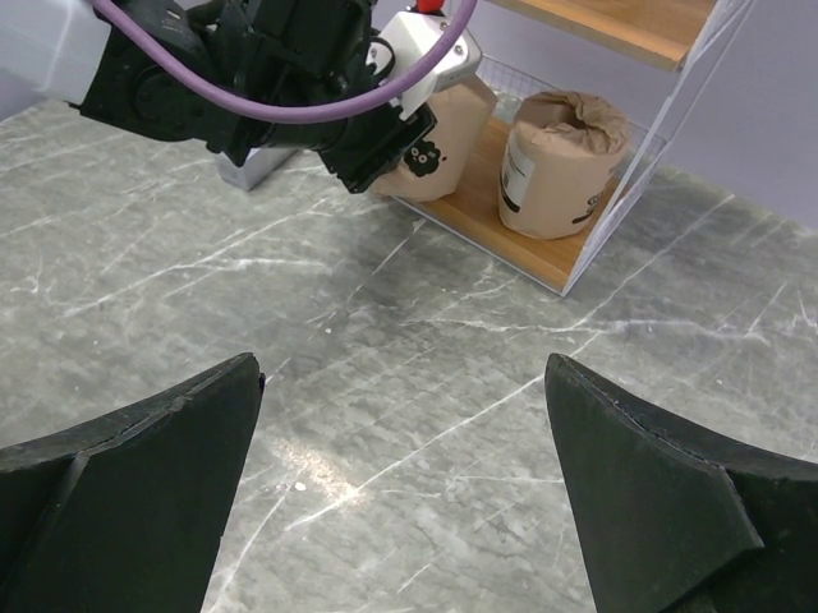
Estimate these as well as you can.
**Question:** Which way is the tan kraft-wrapped paper towel roll @ (569, 137) from the gripper, left or right?
**Answer:** right

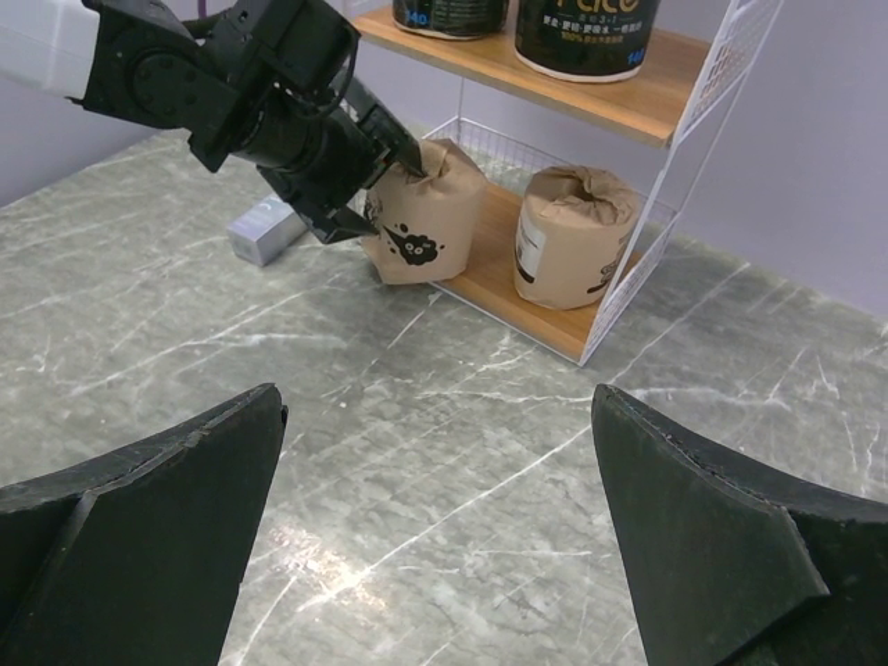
**Question:** Which way is the tan kraft-wrapped paper towel roll @ (577, 211) from the gripper, left or right?
**Answer:** right

